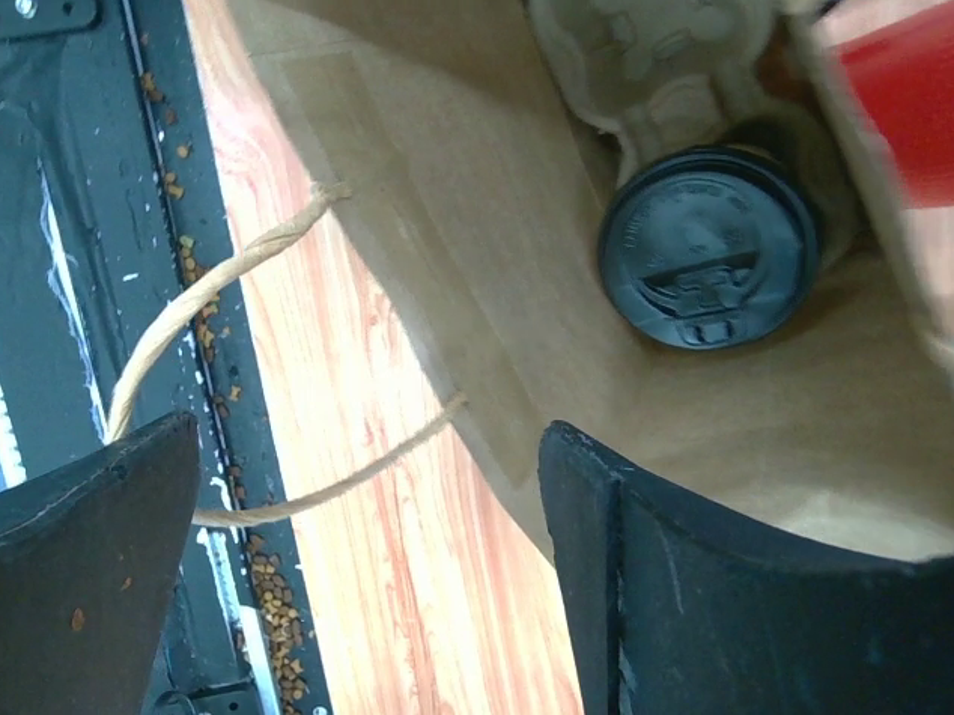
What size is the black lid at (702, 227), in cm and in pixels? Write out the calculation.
Physical size ≈ 8.7 cm
Opposite edges: (684, 153), (732, 345)
Size in the image = sqrt((732 - 684)^2 + (345 - 153)^2) = 198 px
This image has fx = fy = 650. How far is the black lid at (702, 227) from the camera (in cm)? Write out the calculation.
Distance from the camera = focal length * physical size / size in the image = 650 * 8.7 / 198 = 28.6 cm
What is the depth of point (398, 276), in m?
0.20
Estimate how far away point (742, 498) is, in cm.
20.4
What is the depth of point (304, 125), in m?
0.19
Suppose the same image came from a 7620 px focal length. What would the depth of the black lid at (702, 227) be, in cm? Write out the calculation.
Distance from the camera = focal length * physical size / size in the image = 7620 * 8.7 / 198 = 334.8 cm
